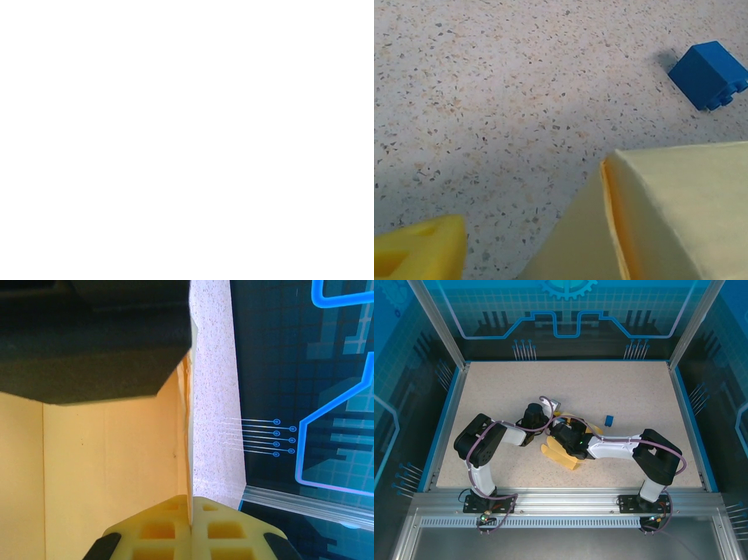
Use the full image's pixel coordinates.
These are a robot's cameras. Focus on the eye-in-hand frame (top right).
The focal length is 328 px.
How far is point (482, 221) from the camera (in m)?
0.15
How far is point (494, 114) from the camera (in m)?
0.19
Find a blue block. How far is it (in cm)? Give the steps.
Pixel: (709, 75)
Edge pixels: (688, 98), (731, 55)
Size in pixels = √((731 − 688)² + (98 − 55)²) = 61 px
Real size ≈ 4.4 cm
Distance = focal length × real size ÷ size in pixels = 328 × 4.4 ÷ 61 = 23.7 cm
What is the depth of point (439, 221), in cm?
8.3
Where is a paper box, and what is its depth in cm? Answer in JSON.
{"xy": [703, 230], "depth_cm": 5.3}
